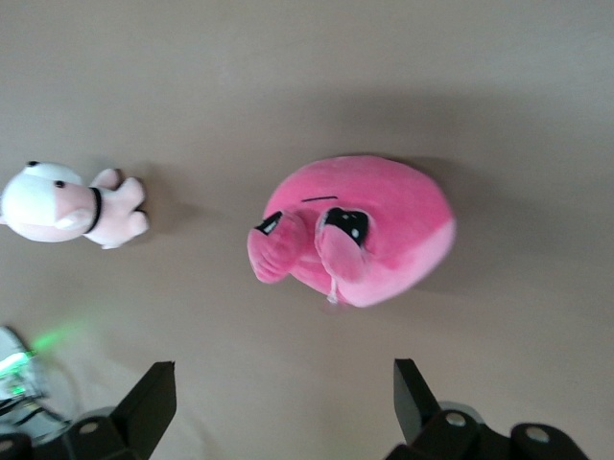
How far away does the surface at 90,180 sit from the point where this was shot?
(a) 94.1 centimetres (b) 65.7 centimetres
=> b
How far away does the surface at 504,235 sit from the point where this was shot?
(a) 21.0 centimetres (b) 37.9 centimetres
=> b
How far away does the surface at 383,393 sit from the point where this was shot?
(a) 4.9 centimetres (b) 10.8 centimetres (c) 51.8 centimetres (d) 23.6 centimetres
=> c
How far away does the surface at 343,174 sit from the point where this was shot?
(a) 69.3 centimetres (b) 32.1 centimetres
=> b
How far away does the surface at 238,157 sit from the point where this was shot?
(a) 88.0 centimetres (b) 49.6 centimetres
=> b
How far away does the surface at 49,279 sit from the point where this was shot?
(a) 84.8 centimetres (b) 60.2 centimetres
=> a
So is the surface at 484,59 further from the camera than 70 centimetres, would you say?
(a) Yes (b) No
=> b
